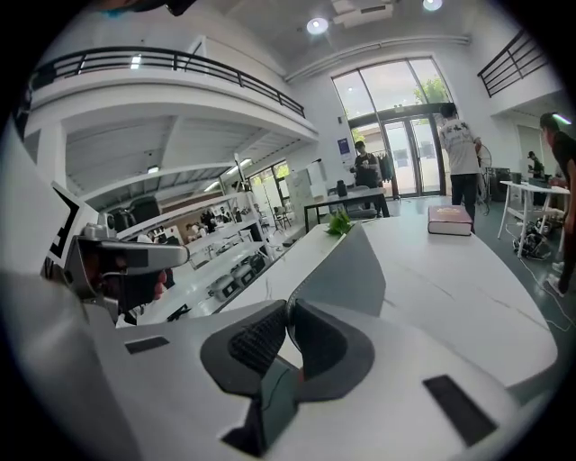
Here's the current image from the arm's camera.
Query: Calculate the distance from the surface at (196, 152) to the surface at (294, 140). Answer in m. Digits only.
Result: 3.04
Query: Calculate the distance from the surface at (390, 280) to the surface at (271, 121). Answer in m. Digits only.
Result: 3.01
Query: Calculate the distance from the surface at (289, 239) to the surface at (203, 158). Answer in m. Digits only.
Result: 3.23
Query: farther from camera: the surface at (390, 280) than the surface at (196, 152)? Yes or no?
Result: no
